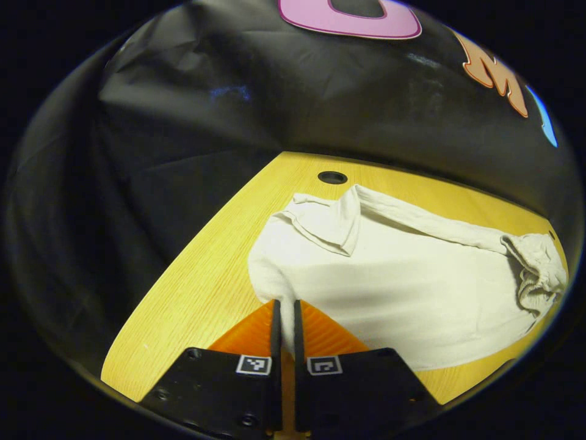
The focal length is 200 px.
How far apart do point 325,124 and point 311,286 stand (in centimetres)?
37.1

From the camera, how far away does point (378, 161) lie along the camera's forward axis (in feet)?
1.348

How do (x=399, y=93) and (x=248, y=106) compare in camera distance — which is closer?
(x=399, y=93)

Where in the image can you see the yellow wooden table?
(193, 286)

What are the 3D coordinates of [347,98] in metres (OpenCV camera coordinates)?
(0.111, -0.278, 0.312)

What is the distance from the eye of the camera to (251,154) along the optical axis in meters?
0.432

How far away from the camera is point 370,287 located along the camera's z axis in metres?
0.174

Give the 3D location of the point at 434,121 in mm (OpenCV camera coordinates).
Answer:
(298, -235, 277)

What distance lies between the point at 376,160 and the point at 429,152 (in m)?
0.134

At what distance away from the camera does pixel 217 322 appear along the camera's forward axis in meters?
0.154

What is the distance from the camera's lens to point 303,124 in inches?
15.29

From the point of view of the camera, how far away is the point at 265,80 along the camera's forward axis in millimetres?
308

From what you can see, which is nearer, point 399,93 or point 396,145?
point 399,93

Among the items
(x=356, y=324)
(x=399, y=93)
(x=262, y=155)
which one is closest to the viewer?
(x=356, y=324)

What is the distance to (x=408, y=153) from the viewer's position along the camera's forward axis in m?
0.364

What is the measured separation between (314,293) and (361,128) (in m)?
0.376

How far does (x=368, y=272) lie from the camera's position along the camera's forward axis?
7.34 inches

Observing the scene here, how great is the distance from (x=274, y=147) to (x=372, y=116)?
0.796 feet
